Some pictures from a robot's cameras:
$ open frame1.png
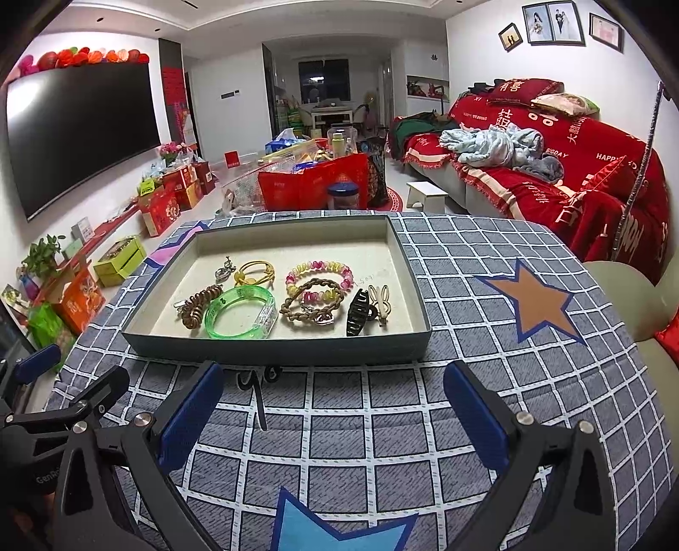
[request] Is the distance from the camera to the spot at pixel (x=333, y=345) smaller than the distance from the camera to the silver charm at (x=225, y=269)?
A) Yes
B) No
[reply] A
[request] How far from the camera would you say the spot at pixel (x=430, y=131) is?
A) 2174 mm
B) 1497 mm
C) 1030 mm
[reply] A
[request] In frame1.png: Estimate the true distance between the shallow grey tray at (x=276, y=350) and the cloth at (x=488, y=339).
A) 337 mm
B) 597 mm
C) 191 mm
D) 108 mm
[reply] C
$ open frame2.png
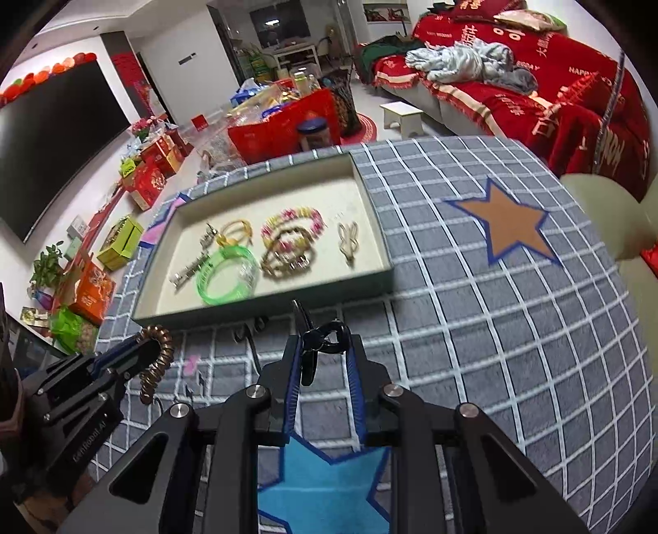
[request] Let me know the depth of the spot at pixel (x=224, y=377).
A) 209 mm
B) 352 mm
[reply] A
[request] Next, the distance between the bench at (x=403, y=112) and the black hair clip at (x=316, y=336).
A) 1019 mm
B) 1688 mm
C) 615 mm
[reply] B
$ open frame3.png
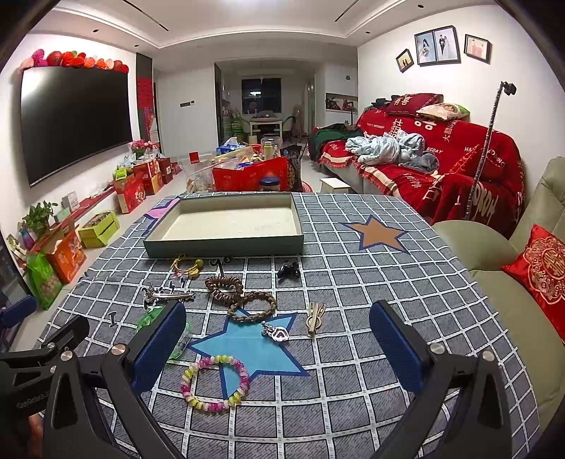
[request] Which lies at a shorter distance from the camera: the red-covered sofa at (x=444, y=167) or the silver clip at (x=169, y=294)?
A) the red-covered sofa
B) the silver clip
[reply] B
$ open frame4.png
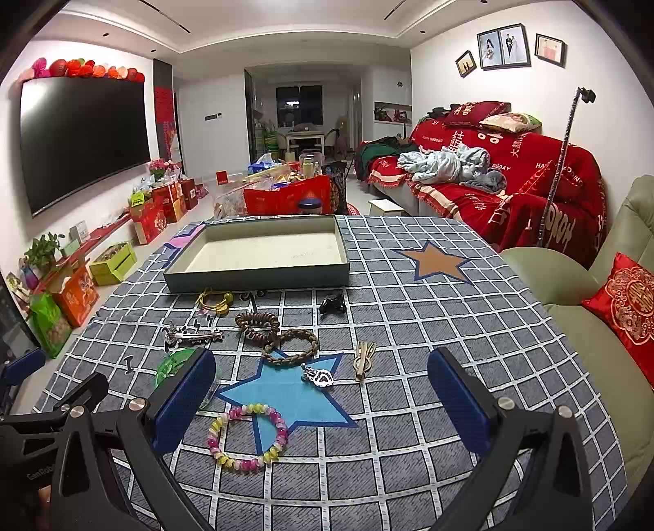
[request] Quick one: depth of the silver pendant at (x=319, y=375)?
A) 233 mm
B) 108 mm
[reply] A
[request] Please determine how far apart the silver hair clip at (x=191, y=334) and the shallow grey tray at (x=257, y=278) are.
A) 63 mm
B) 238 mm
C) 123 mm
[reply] C
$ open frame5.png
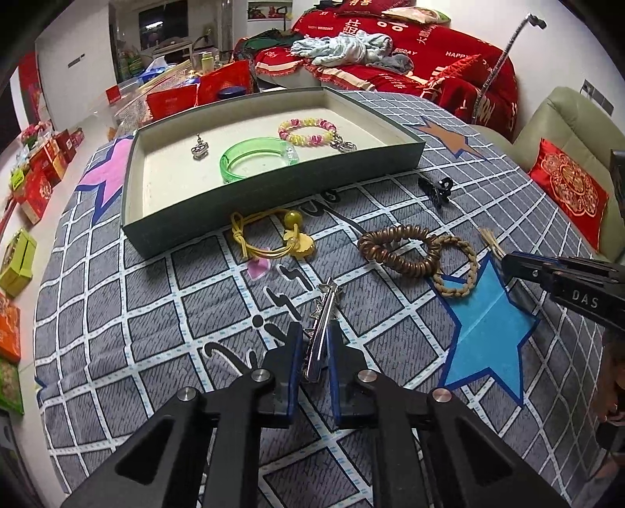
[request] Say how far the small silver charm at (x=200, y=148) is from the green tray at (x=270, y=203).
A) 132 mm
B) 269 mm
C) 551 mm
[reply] A
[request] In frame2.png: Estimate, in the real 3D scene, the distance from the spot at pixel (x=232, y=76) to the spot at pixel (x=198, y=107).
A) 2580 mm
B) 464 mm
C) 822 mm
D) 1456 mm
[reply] C
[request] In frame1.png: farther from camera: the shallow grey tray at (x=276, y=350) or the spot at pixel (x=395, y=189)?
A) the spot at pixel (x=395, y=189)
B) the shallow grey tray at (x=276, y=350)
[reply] A
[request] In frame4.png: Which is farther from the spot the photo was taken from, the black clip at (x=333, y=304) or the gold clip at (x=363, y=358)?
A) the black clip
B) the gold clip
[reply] A
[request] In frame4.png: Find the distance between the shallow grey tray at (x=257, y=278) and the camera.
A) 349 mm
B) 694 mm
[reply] A
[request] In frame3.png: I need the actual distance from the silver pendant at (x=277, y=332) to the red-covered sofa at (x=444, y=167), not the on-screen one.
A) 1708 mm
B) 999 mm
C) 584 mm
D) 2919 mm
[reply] A
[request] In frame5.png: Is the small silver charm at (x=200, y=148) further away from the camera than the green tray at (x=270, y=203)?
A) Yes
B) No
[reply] A
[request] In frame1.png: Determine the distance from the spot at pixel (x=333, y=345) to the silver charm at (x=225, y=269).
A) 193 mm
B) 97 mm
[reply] A
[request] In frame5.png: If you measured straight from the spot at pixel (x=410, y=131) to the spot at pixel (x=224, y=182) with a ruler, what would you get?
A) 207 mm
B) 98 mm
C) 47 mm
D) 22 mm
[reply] A
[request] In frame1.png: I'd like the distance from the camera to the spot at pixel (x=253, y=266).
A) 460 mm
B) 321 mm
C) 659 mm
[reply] B
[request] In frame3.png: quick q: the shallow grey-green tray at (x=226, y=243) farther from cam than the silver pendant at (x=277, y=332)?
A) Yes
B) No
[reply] A
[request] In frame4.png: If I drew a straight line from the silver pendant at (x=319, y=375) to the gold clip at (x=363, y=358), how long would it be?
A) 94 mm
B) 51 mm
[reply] B
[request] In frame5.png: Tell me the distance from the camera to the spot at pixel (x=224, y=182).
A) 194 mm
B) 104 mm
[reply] A
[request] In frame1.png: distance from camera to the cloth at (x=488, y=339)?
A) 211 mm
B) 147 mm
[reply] A
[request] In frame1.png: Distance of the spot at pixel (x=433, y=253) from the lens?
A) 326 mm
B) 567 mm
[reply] A
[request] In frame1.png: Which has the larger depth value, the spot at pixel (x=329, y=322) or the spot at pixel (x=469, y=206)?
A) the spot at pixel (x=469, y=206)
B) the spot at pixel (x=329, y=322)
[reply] A
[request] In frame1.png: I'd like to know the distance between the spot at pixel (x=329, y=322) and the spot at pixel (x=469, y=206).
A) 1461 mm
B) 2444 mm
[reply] A
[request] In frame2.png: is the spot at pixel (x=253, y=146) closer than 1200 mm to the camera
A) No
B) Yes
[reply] B
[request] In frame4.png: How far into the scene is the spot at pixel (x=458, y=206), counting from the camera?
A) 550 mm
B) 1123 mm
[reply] B
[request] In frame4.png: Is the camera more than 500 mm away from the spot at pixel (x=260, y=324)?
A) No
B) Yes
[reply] A
